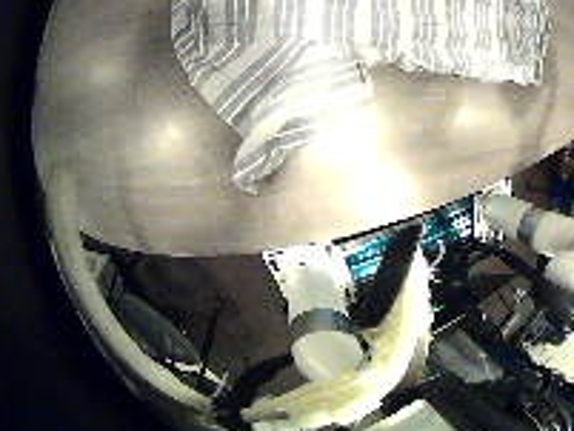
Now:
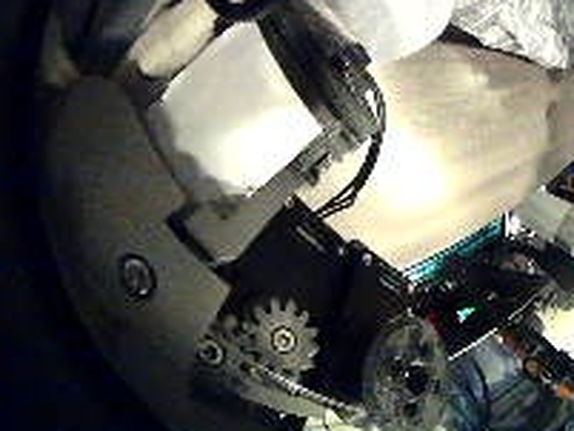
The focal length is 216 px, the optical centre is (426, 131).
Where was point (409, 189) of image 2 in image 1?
[382, 151]
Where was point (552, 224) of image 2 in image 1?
[515, 220]
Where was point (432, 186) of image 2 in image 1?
[400, 153]
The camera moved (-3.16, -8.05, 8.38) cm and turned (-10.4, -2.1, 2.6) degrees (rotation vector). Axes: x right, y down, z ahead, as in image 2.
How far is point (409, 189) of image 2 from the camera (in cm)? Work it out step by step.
Same point in image 1: (382, 151)
Lens distortion: small
Corrected for the turn = (382, 151) rotated by (10.4, 2.1, -2.6) degrees = (390, 113)
Parallax in y = 113 - 189 = -76 px
Pixels from centre = 113 - 131 = -18 px
Depth = (focal length × move down - pixels from centre × move ahead) / parallax = (216 × (-8.05) - (-18) × 8.38) / (-76) = (-1738.8 - (-150.84)) / (-76) = -1587.96 / (-76) = 20.9 cm
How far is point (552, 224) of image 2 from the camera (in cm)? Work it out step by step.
Same point in image 1: (515, 220)
Lens distortion: too large to triangulate
Depth by eye ≈ 37.6 cm
